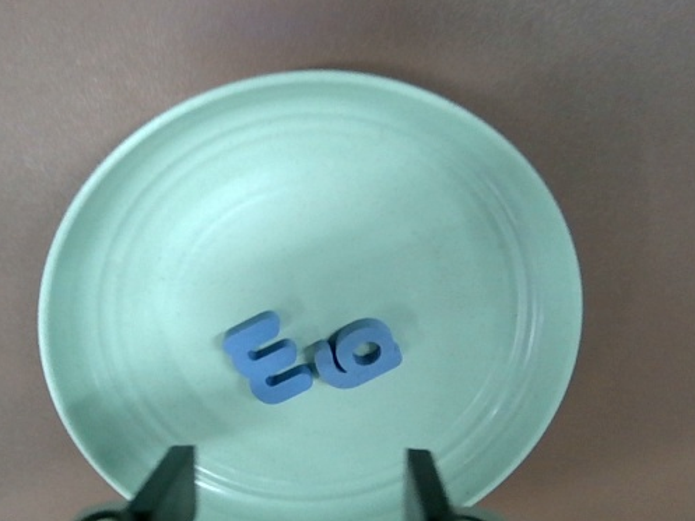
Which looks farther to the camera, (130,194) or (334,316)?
(334,316)

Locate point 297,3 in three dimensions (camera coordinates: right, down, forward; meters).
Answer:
(-0.017, -0.087, 0.186)

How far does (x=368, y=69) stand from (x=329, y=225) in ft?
0.190

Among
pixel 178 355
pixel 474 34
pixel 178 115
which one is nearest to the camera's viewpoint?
pixel 178 115

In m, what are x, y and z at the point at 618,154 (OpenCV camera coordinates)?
(0.106, -0.041, 0.215)

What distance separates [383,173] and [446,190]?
24 millimetres

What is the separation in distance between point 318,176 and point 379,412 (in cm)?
10.7

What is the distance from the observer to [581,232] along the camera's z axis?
225mm

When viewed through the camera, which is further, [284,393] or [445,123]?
[284,393]

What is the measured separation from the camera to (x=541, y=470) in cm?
26.3

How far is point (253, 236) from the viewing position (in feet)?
0.678

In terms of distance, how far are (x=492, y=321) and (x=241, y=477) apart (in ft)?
0.425

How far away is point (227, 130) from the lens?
7.27 inches

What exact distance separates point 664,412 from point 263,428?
0.192 m

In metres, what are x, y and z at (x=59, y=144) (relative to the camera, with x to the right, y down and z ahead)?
(-0.103, -0.041, 0.192)

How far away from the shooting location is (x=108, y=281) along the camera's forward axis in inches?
7.85

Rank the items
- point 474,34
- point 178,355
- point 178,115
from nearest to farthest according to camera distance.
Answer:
point 178,115
point 474,34
point 178,355

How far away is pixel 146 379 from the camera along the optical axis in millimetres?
217

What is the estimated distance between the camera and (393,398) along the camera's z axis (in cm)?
23.5

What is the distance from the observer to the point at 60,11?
0.179 m

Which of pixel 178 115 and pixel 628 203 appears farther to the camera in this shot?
pixel 628 203

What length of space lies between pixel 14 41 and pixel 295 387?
0.524ft

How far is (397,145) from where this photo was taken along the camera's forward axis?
19.5 cm
